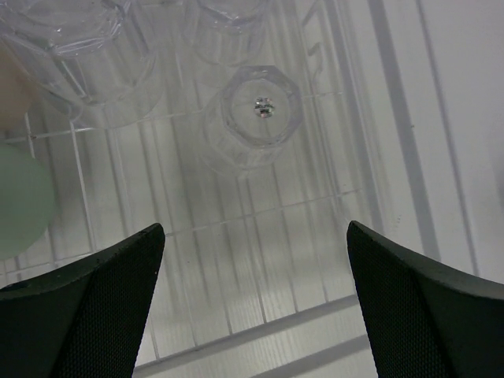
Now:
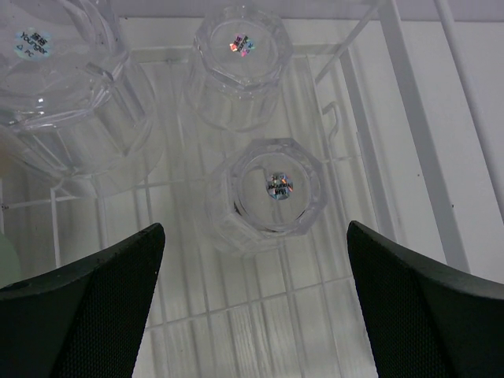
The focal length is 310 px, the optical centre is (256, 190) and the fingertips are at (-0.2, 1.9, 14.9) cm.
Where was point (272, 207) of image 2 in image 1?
[259, 123]
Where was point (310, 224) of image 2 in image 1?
[290, 137]
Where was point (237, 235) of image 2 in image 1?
[231, 150]
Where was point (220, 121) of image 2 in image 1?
[213, 57]
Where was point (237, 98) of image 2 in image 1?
[227, 33]
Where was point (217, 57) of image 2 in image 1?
out of view
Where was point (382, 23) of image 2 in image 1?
out of view
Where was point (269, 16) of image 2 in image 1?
out of view
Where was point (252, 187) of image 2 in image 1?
[241, 108]
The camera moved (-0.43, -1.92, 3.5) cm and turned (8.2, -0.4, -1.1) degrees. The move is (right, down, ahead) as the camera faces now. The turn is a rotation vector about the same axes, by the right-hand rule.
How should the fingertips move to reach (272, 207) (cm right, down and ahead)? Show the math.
Match in image 1: (259, 123)
Lens distortion: small
With the camera's turn undone = (259, 123) rotated by (-8.2, 0.4, 1.1) degrees = (262, 168)
Shift in y = 168 − 207 = -39 px
Pixels from centre = 168 − 190 = -22 px
Depth = (focal length × move down − pixels from centre × move ahead) / shift = (310 × (-1.92) − (-22) × 3.5) / (-39) = (-595.2 − (-77)) / (-39) = -518.2 / (-39) = 13.3 cm
Right of the camera = (x − centre x) × depth / focal length = (272 − 256) × 13.3 / 310 = 0.7 cm
Down from the camera = (y − centre y) × depth / focal length = (207 − 190) × 13.3 / 310 = 0.7 cm
Offset = (right, down, depth) − fingertips = (0.7, 0.7, 13.3) − (-0.2, 1.9, 14.9) = (0.9, -1.2, -1.6) cm
Would closing now pinch that exact spot? no
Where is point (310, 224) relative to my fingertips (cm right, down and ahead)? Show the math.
Match in image 1: (290, 137)
Lens distortion: small
With the camera's turn undone = (290, 137) rotated by (-8.2, 0.4, 1.1) degrees = (292, 183)
Shift in y = 183 − 224 = -41 px
Pixels from centre = 183 − 190 = -7 px
Depth = (focal length × move down − pixels from centre × move ahead) / shift = (310 × (-1.92) − (-7) × 3.5) / (-41) = (-595.2 − (-24.5)) / (-41) = -570.7 / (-41) = 13.9 cm
Right of the camera = (x − centre x) × depth / focal length = (310 − 256) × 13.9 / 310 = 2.4 cm
Down from the camera = (y − centre y) × depth / focal length = (224 − 190) × 13.9 / 310 = 1.5 cm
Offset = (right, down, depth) − fingertips = (2.4, 1.5, 13.9) − (-0.2, 1.9, 14.9) = (2.6, -0.4, -1.0) cm
Would closing now pinch that exact spot? maybe
